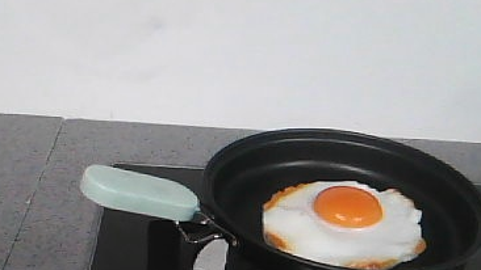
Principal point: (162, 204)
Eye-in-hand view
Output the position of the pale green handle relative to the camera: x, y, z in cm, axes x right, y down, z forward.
-2.3, -0.8, 32.0
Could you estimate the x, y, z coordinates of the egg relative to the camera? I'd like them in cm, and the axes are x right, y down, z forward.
10.3, 1.1, 37.8
